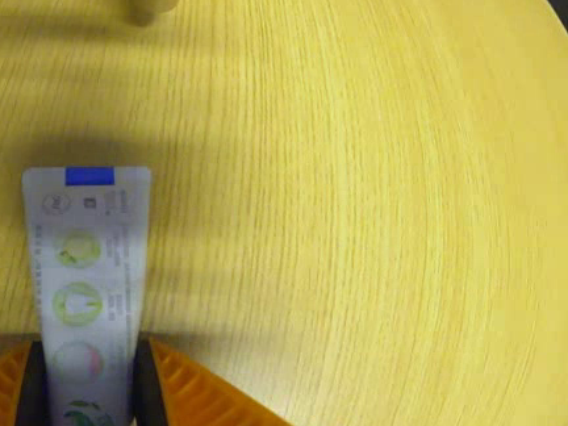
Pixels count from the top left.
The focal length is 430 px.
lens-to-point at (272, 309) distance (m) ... 0.171
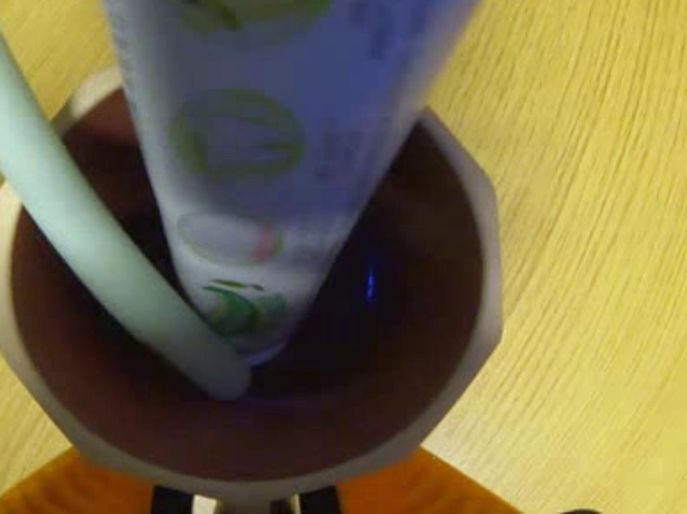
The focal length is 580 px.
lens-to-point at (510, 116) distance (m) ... 0.193
